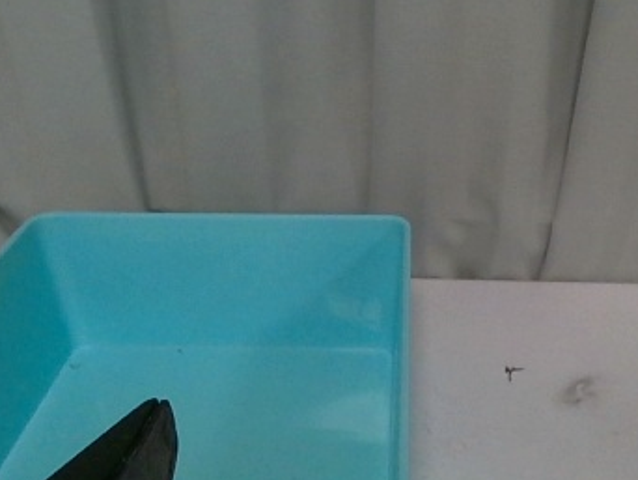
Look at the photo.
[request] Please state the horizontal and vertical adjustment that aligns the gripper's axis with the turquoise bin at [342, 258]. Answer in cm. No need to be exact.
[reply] The in-plane displacement from the gripper axis to the turquoise bin at [342, 258] amounts to 4 centimetres left and 18 centimetres down.
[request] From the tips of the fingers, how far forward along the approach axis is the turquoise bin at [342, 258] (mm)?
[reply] 338 millimetres more.
